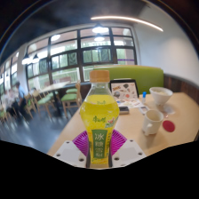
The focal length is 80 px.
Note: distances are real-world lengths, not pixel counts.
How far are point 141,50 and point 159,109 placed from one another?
2.908 m

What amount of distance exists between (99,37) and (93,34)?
3.204 feet

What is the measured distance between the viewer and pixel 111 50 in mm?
2657

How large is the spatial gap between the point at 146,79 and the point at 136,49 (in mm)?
2372

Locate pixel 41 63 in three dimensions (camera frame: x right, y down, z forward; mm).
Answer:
(-2562, -1552, 2349)

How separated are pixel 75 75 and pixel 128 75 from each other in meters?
2.393

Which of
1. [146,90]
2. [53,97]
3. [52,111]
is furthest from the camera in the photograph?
[52,111]

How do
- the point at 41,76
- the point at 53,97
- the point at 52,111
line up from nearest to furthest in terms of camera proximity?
the point at 53,97, the point at 52,111, the point at 41,76

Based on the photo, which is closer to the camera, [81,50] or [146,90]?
[146,90]

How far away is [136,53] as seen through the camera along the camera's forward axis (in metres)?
2.653

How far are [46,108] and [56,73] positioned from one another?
71.54 inches

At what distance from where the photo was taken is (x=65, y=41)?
2.271 m

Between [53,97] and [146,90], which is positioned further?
[53,97]

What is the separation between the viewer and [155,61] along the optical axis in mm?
1528

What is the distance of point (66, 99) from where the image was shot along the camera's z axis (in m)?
1.713

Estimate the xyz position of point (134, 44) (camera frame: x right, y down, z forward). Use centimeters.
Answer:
(149.5, -234.2, 246.9)

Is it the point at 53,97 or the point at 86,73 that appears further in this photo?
the point at 86,73

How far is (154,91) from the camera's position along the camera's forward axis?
49.5 centimetres

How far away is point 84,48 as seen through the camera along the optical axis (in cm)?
258.4

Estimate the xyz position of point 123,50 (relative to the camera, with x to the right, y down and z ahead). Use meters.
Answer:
(1.009, -2.060, 2.682)

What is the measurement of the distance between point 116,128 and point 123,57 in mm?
3271

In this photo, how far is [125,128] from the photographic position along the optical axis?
298mm

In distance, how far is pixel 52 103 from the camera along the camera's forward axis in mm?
1976
